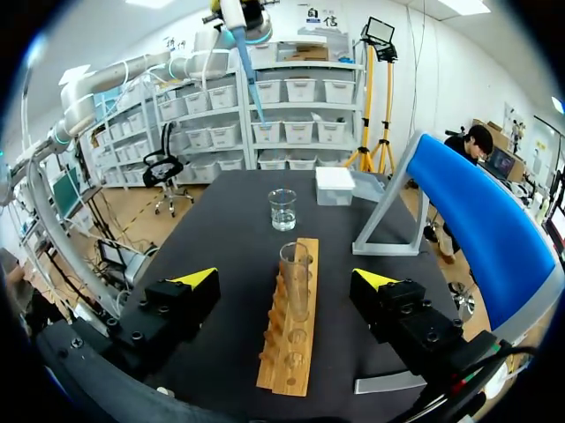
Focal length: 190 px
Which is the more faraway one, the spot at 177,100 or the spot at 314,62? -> spot at 177,100
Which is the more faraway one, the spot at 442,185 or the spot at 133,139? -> spot at 133,139
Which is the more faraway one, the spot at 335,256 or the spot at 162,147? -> spot at 162,147
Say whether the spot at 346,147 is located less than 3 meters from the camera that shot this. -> yes
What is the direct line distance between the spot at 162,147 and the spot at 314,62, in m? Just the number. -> 1.81
